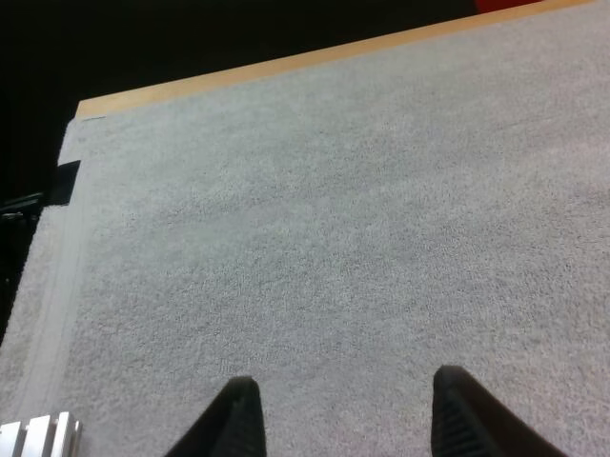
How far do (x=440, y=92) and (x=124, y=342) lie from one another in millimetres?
383

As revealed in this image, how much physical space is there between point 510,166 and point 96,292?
0.354 m

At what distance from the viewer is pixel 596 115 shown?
520 mm

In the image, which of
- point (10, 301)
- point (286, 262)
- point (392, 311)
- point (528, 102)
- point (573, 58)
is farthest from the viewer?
point (573, 58)

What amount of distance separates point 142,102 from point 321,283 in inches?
14.98

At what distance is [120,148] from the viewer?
2.017 ft

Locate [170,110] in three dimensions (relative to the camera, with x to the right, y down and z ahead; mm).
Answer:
(-165, -144, 655)

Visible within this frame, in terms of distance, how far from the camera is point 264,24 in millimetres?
951

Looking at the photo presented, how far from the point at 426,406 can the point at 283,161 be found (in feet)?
0.930

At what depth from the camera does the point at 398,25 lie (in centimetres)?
99.8

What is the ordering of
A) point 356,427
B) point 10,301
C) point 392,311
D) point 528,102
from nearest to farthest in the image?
point 356,427 < point 392,311 < point 10,301 < point 528,102

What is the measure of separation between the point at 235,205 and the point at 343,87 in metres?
0.204

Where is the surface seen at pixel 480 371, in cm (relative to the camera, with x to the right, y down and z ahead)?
(10.1, 8.2, 35.9)

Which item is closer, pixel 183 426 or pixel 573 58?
pixel 183 426

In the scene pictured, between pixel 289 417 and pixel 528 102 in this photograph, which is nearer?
pixel 289 417

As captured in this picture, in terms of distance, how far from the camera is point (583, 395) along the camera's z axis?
13.26 inches

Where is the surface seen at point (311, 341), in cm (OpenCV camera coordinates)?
(-0.4, 7.0, 39.5)

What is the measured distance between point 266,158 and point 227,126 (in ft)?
0.270

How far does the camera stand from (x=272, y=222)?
0.489m

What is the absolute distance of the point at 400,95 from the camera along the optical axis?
0.597 m

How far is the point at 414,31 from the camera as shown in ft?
2.281

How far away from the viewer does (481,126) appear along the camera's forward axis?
53.6 centimetres

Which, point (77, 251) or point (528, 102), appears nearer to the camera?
point (77, 251)
